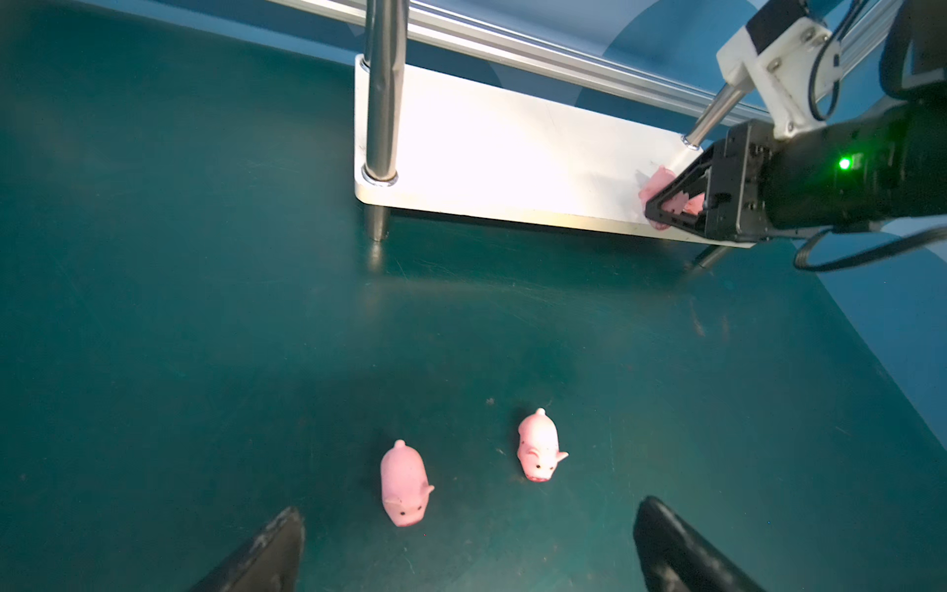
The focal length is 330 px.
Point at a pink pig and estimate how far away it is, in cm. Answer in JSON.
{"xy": [406, 490], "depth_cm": 21.3}
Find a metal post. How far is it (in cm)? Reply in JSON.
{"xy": [705, 124], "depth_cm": 45.0}
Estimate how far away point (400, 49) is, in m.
0.20
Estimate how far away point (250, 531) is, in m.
0.20
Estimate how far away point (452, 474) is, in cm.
25.0
